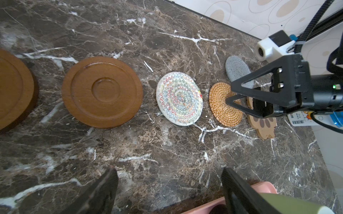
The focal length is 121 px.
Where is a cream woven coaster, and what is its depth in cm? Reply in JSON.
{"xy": [179, 96], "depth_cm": 24.0}
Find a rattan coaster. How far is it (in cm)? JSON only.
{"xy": [222, 109], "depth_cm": 28.3}
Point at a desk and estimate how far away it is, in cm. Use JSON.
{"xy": [167, 148], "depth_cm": 21.0}
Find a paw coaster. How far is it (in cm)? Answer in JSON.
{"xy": [263, 124], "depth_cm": 33.1}
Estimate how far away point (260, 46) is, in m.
0.236
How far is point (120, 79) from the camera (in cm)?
19.9
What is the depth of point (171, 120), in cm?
21.9
